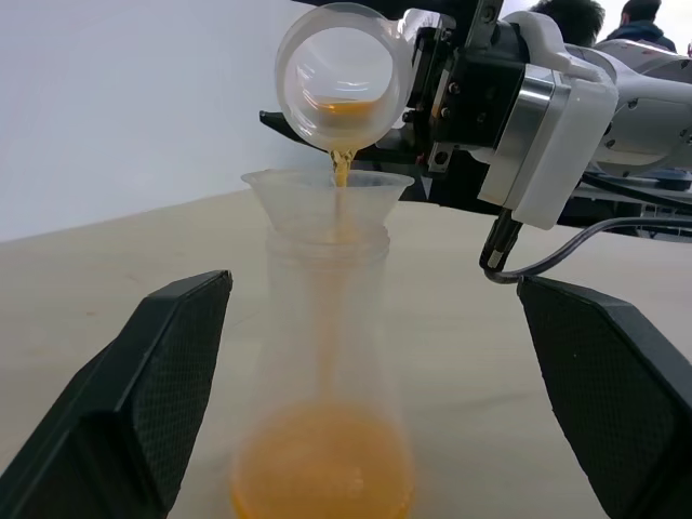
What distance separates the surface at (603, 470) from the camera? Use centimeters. 6.8 cm
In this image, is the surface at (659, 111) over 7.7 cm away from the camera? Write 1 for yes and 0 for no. 1
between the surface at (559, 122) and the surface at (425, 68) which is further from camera the surface at (425, 68)
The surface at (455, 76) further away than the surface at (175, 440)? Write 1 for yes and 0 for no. 1
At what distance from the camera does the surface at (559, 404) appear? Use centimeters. 8.2 cm
